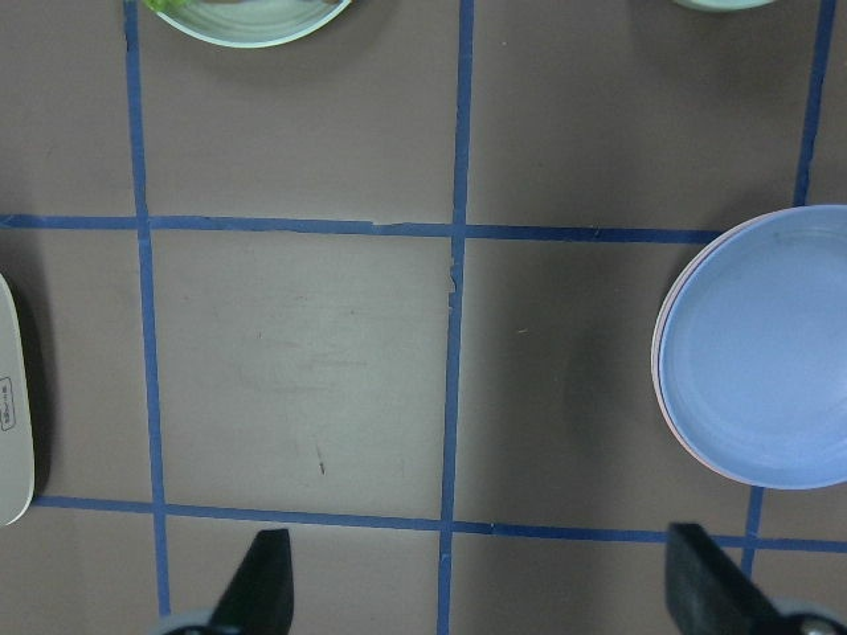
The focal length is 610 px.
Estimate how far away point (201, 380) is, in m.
0.492
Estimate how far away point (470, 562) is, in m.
0.508
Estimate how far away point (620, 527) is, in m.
0.494
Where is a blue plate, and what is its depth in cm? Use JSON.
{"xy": [751, 331], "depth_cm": 45.1}
